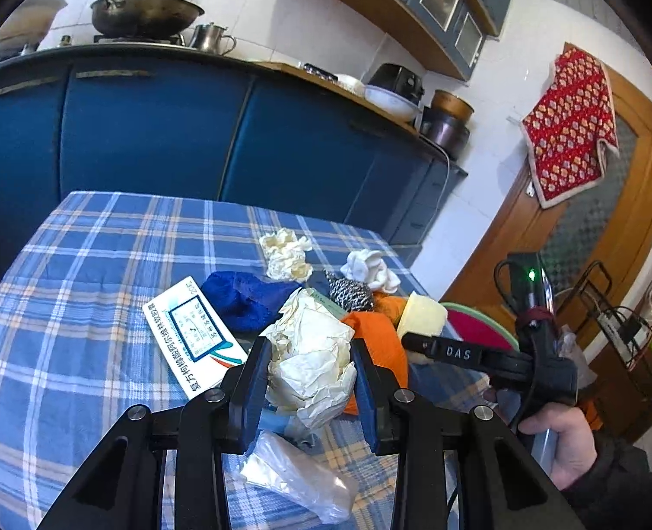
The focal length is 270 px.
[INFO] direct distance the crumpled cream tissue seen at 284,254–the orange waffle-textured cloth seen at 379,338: 5.4 inches.
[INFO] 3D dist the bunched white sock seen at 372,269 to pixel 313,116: 19.0 inches.
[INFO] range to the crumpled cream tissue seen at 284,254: 11.0 inches.
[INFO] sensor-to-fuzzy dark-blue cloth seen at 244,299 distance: 8.2 inches.
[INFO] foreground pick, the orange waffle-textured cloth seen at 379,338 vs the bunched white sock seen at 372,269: The orange waffle-textured cloth.
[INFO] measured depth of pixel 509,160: 42.7 inches.
